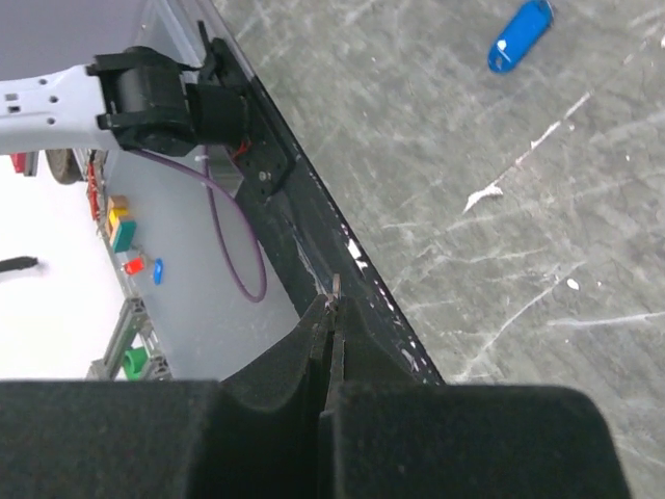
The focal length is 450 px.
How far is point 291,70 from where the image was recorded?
17.67 inches

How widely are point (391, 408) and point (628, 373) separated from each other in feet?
0.967

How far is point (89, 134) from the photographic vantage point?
39.8cm

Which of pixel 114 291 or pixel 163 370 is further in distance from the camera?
pixel 114 291

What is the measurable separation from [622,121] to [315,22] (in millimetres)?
284

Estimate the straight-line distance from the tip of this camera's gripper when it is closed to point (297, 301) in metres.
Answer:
0.337

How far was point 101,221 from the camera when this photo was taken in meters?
0.925

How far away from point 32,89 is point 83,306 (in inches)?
93.18

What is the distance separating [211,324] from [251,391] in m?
0.595

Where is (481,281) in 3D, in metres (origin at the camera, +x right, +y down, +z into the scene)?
(0.110, 0.023, 0.326)

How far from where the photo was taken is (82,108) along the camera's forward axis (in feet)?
1.281

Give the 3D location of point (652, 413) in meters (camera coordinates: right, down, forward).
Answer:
(0.188, 0.096, 0.254)

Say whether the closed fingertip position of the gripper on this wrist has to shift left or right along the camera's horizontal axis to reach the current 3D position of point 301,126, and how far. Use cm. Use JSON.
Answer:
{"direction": "left", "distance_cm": 3.1}

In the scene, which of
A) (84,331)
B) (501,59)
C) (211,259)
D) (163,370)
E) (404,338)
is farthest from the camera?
(84,331)

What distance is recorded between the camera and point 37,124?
380 mm

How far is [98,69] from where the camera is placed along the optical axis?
393 millimetres

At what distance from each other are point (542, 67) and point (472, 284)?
0.154 m

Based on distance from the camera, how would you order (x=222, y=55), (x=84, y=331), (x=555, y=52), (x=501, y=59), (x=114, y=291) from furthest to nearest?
(x=114, y=291) > (x=84, y=331) > (x=222, y=55) > (x=501, y=59) > (x=555, y=52)

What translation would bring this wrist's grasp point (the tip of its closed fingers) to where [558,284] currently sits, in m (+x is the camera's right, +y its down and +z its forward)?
(0.145, 0.005, 0.135)

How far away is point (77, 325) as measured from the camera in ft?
7.788

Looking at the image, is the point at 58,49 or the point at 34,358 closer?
the point at 58,49

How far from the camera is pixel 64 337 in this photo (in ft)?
7.582

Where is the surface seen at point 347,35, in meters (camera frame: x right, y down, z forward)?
(0.014, -0.185, 0.389)

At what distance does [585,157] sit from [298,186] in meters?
0.274

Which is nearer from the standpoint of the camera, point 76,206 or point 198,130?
point 198,130

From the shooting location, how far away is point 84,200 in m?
2.876

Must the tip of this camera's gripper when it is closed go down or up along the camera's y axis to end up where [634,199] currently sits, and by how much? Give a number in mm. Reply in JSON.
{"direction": "up", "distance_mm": 47}
